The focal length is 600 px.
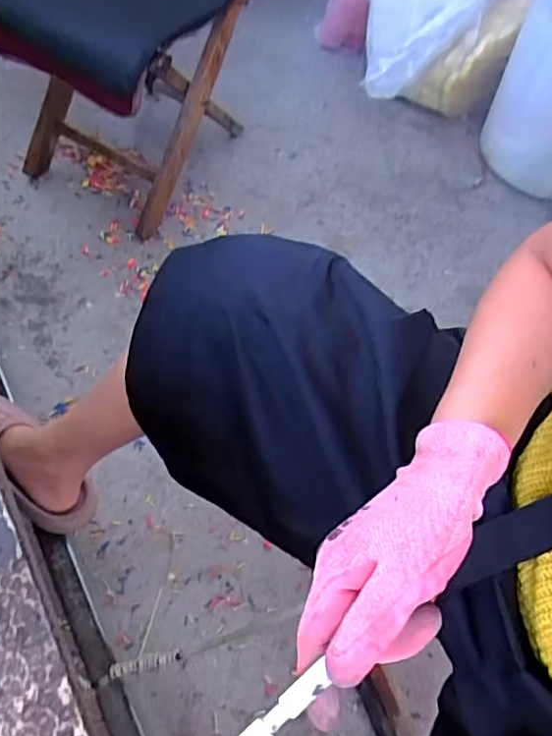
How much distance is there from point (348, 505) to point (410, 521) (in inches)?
9.14

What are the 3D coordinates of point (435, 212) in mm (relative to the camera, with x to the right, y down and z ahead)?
(344, -335, 1311)

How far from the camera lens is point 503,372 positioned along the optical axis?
36.0 cm

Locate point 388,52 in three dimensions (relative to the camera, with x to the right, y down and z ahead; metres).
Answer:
(0.243, -0.685, 1.324)

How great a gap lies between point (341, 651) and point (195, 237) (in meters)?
1.01

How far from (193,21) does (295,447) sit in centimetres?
74.7

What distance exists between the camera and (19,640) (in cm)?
32.6

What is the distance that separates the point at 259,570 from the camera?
887 mm

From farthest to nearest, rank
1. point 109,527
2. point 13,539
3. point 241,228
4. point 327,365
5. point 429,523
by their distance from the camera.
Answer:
point 241,228 → point 109,527 → point 327,365 → point 13,539 → point 429,523

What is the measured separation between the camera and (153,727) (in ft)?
2.55

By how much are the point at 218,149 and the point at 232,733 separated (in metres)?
1.09

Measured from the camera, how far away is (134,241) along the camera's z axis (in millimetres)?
1165

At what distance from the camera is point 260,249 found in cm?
52.3

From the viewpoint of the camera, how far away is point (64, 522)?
28.60 inches

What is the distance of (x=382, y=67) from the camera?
1.33m

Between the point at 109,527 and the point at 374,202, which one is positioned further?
the point at 374,202

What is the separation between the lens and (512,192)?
1358 mm

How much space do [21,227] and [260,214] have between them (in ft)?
1.59

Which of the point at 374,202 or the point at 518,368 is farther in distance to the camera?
the point at 374,202

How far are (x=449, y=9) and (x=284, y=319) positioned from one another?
1.12 metres

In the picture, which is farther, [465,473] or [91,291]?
[91,291]

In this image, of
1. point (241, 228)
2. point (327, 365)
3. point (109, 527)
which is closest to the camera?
point (327, 365)

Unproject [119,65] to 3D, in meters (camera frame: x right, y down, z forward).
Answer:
(-0.238, -0.457, 0.909)
